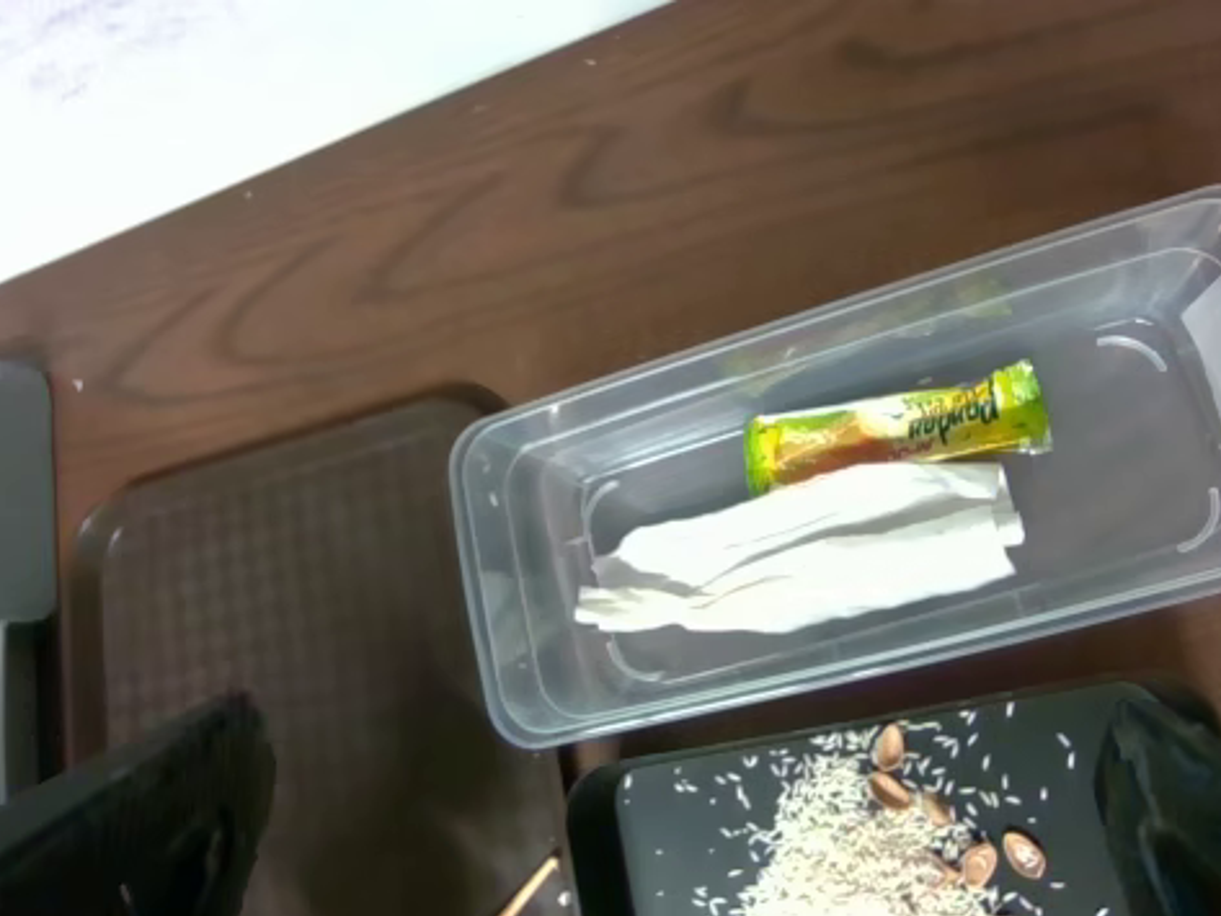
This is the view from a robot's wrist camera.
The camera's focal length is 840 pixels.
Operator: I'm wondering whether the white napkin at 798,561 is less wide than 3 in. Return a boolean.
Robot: True
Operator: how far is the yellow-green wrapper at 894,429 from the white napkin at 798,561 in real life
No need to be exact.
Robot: I get 3 in.
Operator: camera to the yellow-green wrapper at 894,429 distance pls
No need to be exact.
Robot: It's about 14 in away.
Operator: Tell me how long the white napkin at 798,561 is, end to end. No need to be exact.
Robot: My estimate is 8 in.
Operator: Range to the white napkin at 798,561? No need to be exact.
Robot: The camera is 14 in from the white napkin at 798,561.
